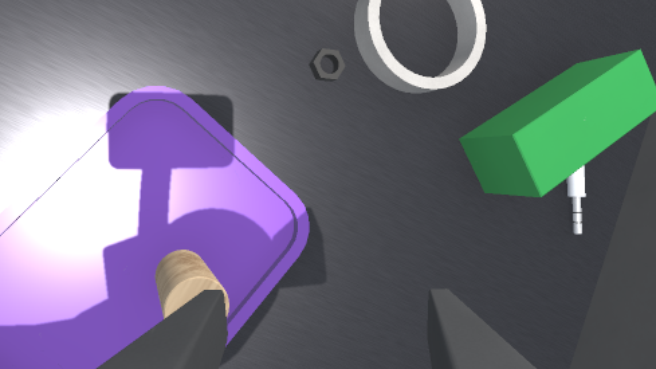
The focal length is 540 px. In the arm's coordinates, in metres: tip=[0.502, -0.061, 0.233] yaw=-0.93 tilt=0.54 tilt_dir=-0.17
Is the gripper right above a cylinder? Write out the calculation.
Cylinder: pixel (184, 281)
Spot straight below the gripper: (225, 236)
Error right in the image ≈ -0.031 m
Error up in the image ≈ -0.008 m
Image right, in the arm's axes = (cos(yaw), sin(yaw)) = (cos(-0.93), sin(-0.93)) = (0.598, -0.802)
Image up, in the arm's axes = (-sin(yaw), cos(yaw)) = (0.802, 0.598)
Move = error right * image right + error up * image up = -0.031 * (0.598, -0.802) + (-0.008) * (0.802, 0.598) = (-0.025, 0.020) m
Target = tip + move = (0.502, -0.061) + (-0.025, 0.020) = (0.477, -0.041) m
Distance to move = sqrt((-0.025)^2 + 0.020^2) = 0.032 m
Lined up (within 0.02 m)? 0.032 >= 0.02, so no
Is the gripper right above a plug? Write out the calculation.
Plug: pixel (577, 193)
Spot straight below the gripper: (225, 236)
Error right in the image ≈ 0.271 m
Error up in the image ≈ 0.019 m
Image right, in the arm's axes = (cos(yaw), sin(yaw)) = (cos(-0.93), sin(-0.93)) = (0.598, -0.802)
Image up, in the arm's axes = (-sin(yaw), cos(yaw)) = (0.802, 0.598)
Move = error right * image right + error up * image up = 0.271 * (0.598, -0.802) + 0.019 * (0.802, 0.598) = (0.177, -0.206) m
Target = tip + move = (0.502, -0.061) + (0.177, -0.206) = (0.679, -0.267) m
Distance to move = sqrt(0.177^2 + (-0.206)^2) = 0.272 m
Lined up (within 0.02 m)? 0.272 >= 0.02, so no
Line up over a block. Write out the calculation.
Block: pixel (562, 125)
Spot straight below the gripper: (225, 236)
Error right in the image ≈ 0.209 m
Error up in the image ≈ 0.068 m
Image right, in the arm's axes = (cos(yaw), sin(yaw)) = (cos(-0.93), sin(-0.93)) = (0.598, -0.802)
Image up, in the arm's axes = (-sin(yaw), cos(yaw)) = (0.802, 0.598)
Move = error right * image right + error up * image up = 0.209 * (0.598, -0.802) + 0.068 * (0.802, 0.598) = (0.180, -0.127) m
Target = tip + move = (0.502, -0.061) + (0.180, -0.127) = (0.682, -0.188) m
Distance to move = sqrt(0.180^2 + (-0.127)^2) = 0.220 m
Lined up before moving (within 0.02 m)? 0.220 >= 0.02, so no
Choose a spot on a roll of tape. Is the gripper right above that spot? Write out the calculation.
Roll of tape: pixel (462, 12)
Spot straight below the gripper: (225, 236)
Error right in the image ≈ 0.167 m
Error up in the image ≈ 0.152 m
Image right, in the arm's axes = (cos(yaw), sin(yaw)) = (cos(-0.93), sin(-0.93)) = (0.598, -0.802)
Image up, in the arm's axes = (-sin(yaw), cos(yaw)) = (0.802, 0.598)
Move = error right * image right + error up * image up = 0.167 * (0.598, -0.802) + 0.152 * (0.802, 0.598) = (0.222, -0.043) m
Target = tip + move = (0.502, -0.061) + (0.222, -0.043) = (0.724, -0.104) m
Distance to move = sqrt(0.222^2 + (-0.043)^2) = 0.226 m
Lined up (within 0.02 m)? 0.226 >= 0.02, so no
